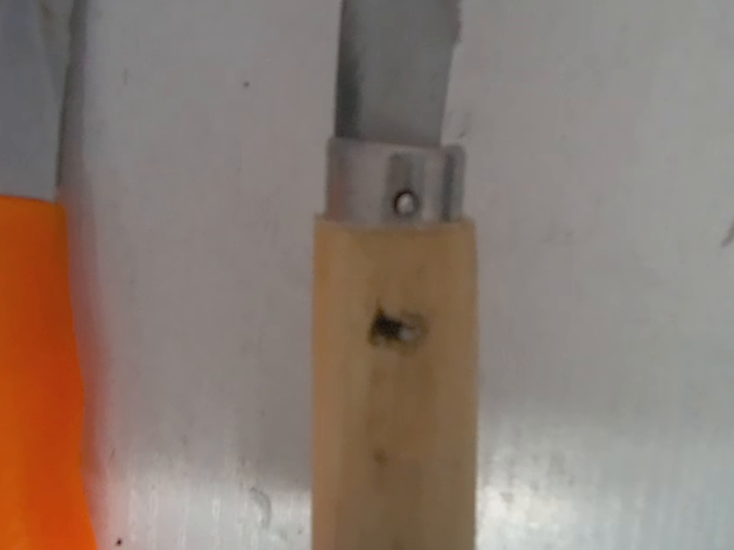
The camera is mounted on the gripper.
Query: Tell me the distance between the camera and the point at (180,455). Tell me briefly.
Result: 11.3cm from the camera.
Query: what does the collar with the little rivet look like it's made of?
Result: silvery metal
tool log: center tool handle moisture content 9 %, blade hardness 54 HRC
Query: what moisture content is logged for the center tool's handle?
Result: 9 %
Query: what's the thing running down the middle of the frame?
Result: It's a hand tool with a flat metal blade, a metal collar and a light tan handle.
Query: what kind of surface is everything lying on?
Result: A pale grey, slightly shiny flat surface with a few small marks.
